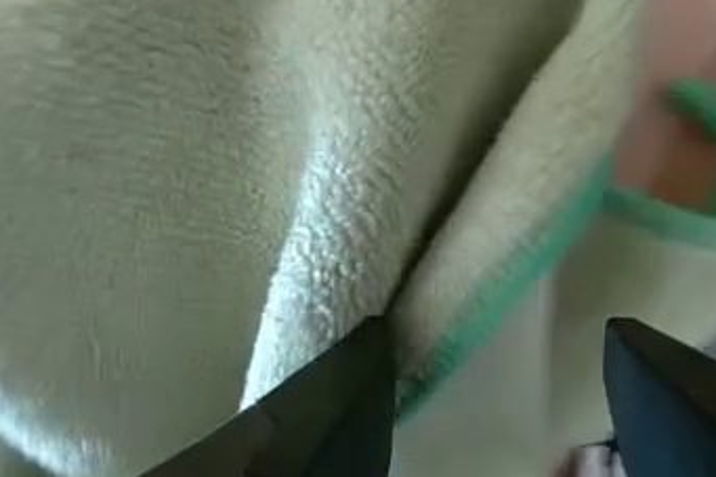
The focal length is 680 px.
What do the fingertips have to move, sideways, up/down and forward/back, to reach the pale green towel located at (202, 177)?
a: 0.046m to the left, 0.027m up and 0.003m forward b: 0.046m to the right, 0.027m up and 0.003m forward c: 0.046m to the right, 0.027m down and 0.003m forward d: 0.046m to the left, 0.027m down and 0.003m forward
a: 0.046m to the left, 0.027m up and 0.003m forward
